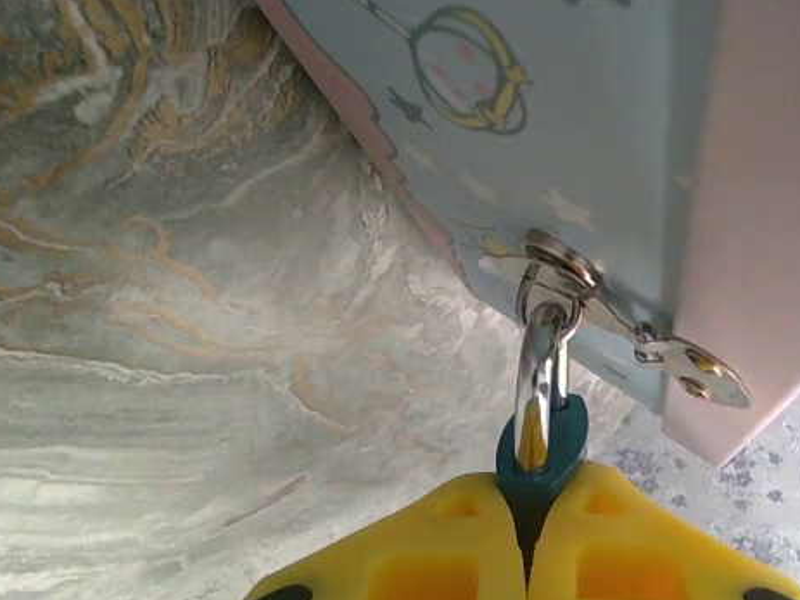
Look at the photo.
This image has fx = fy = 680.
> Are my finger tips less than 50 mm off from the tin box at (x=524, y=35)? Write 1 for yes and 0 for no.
0
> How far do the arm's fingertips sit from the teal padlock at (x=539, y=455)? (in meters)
0.013 m
